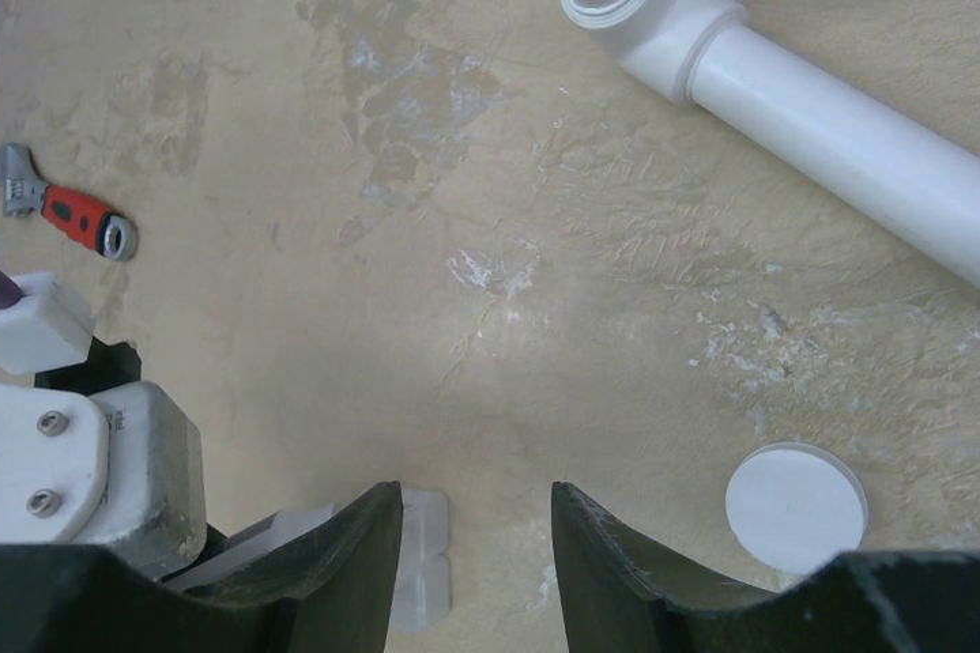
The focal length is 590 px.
The off-center distance of the round white cap at <796, 502> from the gripper centerline is 10 cm to the right.
The picture puts the round white cap at <796, 502> at a depth of 18 cm.
